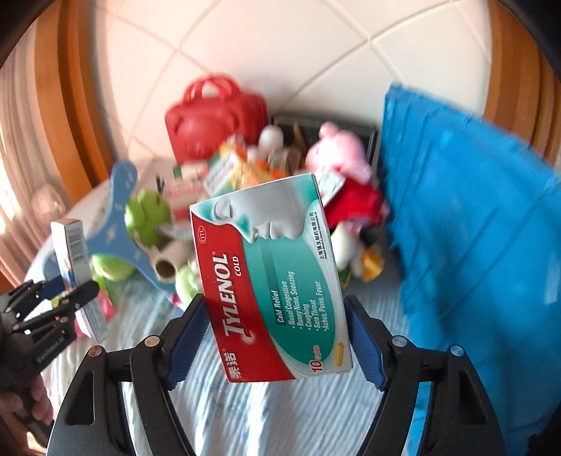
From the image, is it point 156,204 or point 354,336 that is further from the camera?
point 156,204

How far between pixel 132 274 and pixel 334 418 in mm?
426

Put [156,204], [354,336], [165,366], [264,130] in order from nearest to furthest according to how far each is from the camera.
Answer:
[165,366], [354,336], [156,204], [264,130]

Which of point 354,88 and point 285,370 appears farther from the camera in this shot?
point 354,88

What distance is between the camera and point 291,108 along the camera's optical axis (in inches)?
22.69

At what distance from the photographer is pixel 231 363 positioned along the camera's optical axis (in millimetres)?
96

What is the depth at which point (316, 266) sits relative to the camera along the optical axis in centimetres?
9.7

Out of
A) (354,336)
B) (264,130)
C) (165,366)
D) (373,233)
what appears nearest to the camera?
(165,366)

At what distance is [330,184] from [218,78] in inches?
17.97

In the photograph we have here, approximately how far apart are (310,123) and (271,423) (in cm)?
59.5

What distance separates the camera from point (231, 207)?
10.5cm

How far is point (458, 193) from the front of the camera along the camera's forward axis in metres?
0.132

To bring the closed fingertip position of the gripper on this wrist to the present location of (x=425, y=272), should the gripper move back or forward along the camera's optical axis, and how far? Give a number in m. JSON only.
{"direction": "forward", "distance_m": 0.056}

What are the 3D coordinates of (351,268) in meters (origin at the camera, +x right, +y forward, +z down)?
(0.111, 0.303, 0.044)

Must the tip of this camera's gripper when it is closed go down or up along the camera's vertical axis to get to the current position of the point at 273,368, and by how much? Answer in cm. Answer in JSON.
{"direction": "down", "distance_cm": 2.8}

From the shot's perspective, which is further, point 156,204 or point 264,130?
point 264,130

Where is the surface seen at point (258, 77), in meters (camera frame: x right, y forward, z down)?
(-0.053, 0.516, -0.484)

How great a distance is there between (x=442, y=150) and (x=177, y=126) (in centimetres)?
59.5

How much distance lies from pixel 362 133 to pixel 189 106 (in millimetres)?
451

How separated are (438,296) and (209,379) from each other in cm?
28.9

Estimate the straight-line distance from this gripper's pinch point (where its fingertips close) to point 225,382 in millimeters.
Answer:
202

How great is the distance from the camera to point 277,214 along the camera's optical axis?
0.101m

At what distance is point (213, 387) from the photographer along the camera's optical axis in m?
0.231

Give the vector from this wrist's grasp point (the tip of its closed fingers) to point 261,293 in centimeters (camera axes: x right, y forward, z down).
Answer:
(-0.8, -3.0, -1.1)

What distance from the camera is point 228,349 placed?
9.8cm

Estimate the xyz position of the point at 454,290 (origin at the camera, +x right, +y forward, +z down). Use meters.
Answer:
(0.146, 0.129, 0.042)

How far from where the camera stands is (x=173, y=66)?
19.19 inches
